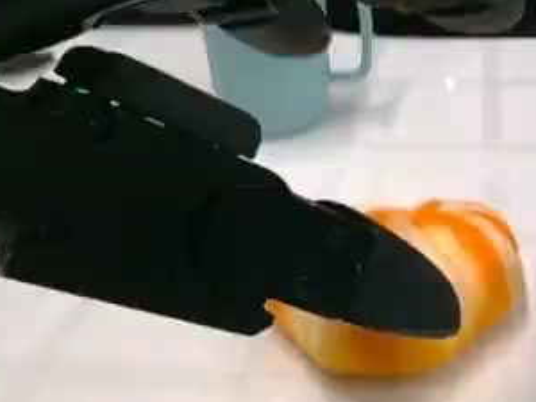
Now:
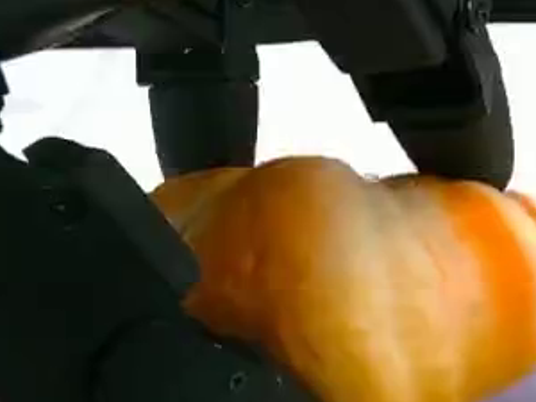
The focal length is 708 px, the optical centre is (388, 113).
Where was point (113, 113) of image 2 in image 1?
[527, 91]
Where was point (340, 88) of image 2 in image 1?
out of view
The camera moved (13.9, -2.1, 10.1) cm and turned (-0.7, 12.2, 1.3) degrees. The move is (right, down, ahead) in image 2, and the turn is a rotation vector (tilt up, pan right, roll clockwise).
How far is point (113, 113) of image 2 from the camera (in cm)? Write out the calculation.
Match in image 1: (527, 91)
Lens distortion: small
Without the rotation = (527, 91) rotated by (0.7, -12.2, -1.3) degrees = (374, 81)
Disparity in x = 374 − 113 = 261 px
Pixels from centre = 374 − 388 = -14 px
Depth = (focal length × move right − pixels from centre × move ahead) ÷ disparity = (708 × 13.9 − (-14) × 10.1) ÷ 261 = (9841.2 − (-141.4)) ÷ 261 = 9982.6 ÷ 261 = 38.2 cm
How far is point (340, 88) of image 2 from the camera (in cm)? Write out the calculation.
Match in image 1: out of view, so can't triangulate
Depth by eye ≈ 41.7 cm
